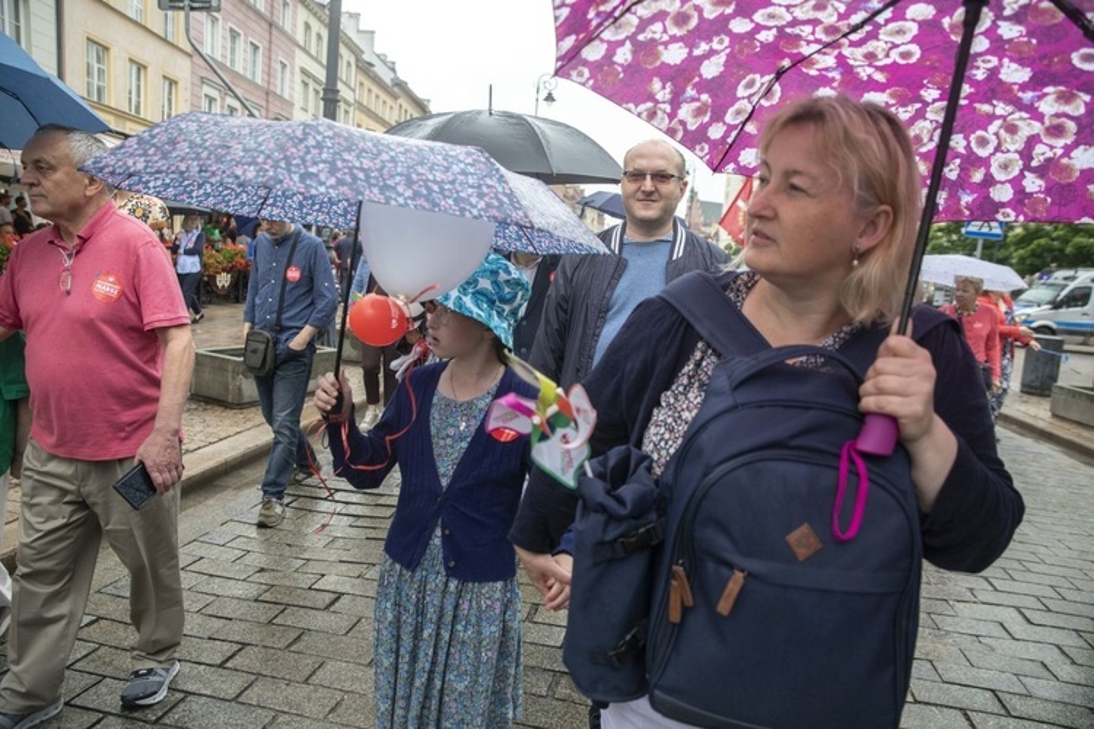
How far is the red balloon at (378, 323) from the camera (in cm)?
217.2
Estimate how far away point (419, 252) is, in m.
2.260
